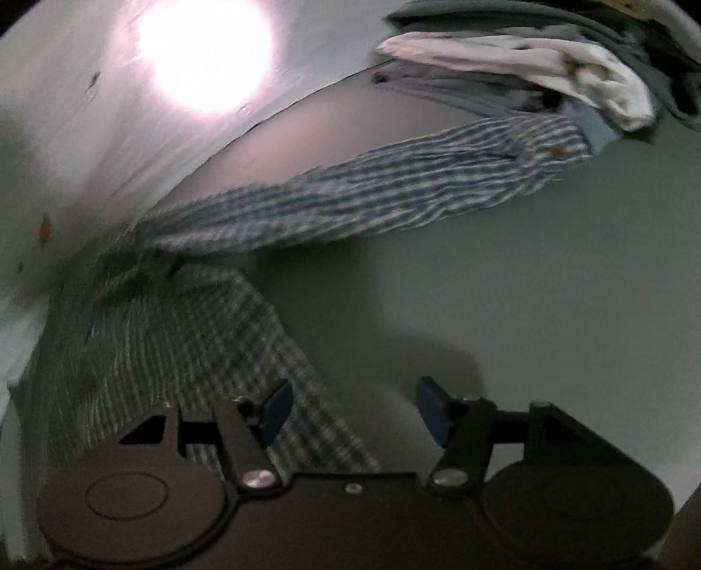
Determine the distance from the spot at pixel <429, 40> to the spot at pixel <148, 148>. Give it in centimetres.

50.5

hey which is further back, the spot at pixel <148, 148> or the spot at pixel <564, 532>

spot at pixel <148, 148>

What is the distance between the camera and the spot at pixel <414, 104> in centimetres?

36.8

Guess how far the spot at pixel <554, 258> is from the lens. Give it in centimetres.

17.1

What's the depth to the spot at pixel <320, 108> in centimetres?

48.6

